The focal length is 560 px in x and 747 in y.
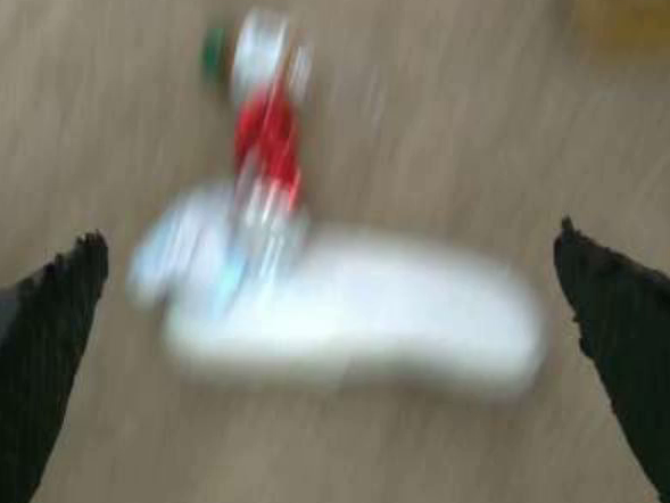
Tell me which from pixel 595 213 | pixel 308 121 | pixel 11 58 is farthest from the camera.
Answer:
pixel 11 58

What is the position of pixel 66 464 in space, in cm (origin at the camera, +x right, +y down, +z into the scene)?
(-20.8, 12.4, 40.9)

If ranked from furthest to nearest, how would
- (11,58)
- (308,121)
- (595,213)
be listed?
(11,58) → (308,121) → (595,213)

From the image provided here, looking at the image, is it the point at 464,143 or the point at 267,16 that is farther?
the point at 267,16

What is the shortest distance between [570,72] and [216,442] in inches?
16.14

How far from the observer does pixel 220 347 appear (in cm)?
41.3

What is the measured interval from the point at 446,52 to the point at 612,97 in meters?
0.153

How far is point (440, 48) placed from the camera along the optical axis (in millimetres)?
571

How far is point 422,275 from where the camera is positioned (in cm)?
41.8

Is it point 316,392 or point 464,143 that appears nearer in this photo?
point 316,392

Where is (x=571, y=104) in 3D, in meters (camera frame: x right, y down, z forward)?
(0.214, -0.101, 0.522)

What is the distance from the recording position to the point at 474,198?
0.487 meters

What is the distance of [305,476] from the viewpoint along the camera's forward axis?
39.4 centimetres

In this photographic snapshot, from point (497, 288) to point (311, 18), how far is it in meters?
0.325

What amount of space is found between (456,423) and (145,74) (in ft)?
1.401

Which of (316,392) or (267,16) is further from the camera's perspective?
(267,16)

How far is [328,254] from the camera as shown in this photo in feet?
1.474

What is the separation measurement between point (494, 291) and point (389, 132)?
0.565 ft

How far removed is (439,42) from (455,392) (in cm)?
28.8

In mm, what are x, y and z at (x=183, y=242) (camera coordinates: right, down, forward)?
(-125, -5, 448)

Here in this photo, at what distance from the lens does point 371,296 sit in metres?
0.412

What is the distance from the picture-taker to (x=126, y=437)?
415 mm

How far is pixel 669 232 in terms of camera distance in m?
0.455
